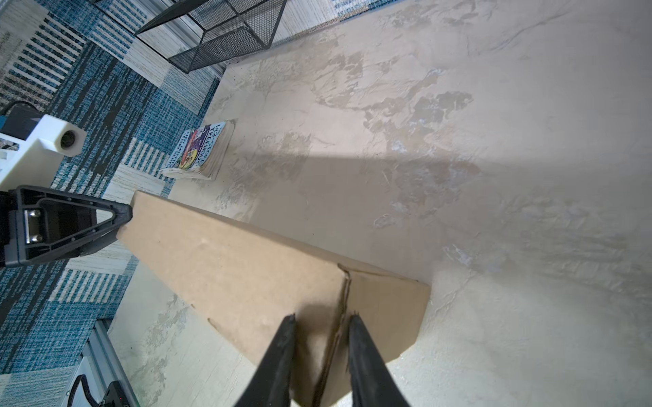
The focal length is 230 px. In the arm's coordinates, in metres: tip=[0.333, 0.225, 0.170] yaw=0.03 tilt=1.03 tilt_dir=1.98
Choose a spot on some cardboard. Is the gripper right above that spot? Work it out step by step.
Cardboard: pixel (248, 276)
Where the gripper would land: (319, 331)
Error right in the image ≈ -0.041 m
Error up in the image ≈ 0.023 m
Image right, in the arm's axes = (cos(yaw), sin(yaw)) = (cos(0.03), sin(0.03)) = (1.000, 0.030)
Image up, in the arm's axes = (-sin(yaw), cos(yaw)) = (-0.030, 1.000)
Move = error right * image right + error up * image up = -0.041 * (1.000, 0.030) + 0.023 * (-0.030, 1.000) = (-0.042, 0.022) m
New position = tip + move = (0.333, 0.225) + (-0.042, 0.022) = (0.291, 0.247) m
Length of the move = sqrt((-0.042)^2 + 0.022^2) = 0.047 m
Lined up (within 0.02 m)? 0.047 >= 0.02, so no
